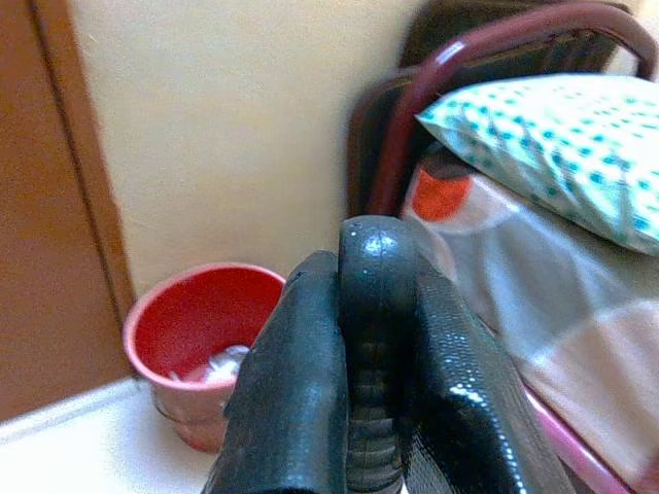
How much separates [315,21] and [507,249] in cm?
45.4

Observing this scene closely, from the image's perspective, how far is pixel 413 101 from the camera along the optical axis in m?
0.686

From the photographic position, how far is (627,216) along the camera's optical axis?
479 millimetres

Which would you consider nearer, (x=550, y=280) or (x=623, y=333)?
(x=623, y=333)

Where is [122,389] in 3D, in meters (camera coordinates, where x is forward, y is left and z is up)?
(0.877, 0.435, -0.308)

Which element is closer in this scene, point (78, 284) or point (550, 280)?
point (550, 280)

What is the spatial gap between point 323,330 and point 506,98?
65.6 centimetres

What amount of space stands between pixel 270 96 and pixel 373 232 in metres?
0.660

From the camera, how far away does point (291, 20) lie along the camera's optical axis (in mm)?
631

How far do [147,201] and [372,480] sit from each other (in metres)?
0.689

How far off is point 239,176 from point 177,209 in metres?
0.120

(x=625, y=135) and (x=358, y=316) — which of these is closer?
(x=358, y=316)

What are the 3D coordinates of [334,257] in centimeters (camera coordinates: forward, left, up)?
(8.6, -0.1, -0.3)

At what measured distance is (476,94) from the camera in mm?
649

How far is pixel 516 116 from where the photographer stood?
1.954 feet

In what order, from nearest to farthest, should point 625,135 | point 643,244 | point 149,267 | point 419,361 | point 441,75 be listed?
point 419,361 < point 643,244 < point 625,135 < point 441,75 < point 149,267

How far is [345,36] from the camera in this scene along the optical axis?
0.690 meters

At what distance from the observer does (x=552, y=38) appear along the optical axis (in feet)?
2.594

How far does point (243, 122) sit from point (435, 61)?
0.326 metres

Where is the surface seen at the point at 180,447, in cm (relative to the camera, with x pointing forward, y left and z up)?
(80.9, 28.9, -39.6)

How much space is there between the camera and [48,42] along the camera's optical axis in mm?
508

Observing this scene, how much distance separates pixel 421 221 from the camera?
29.25 inches

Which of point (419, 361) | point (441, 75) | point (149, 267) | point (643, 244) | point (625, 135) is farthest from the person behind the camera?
point (149, 267)
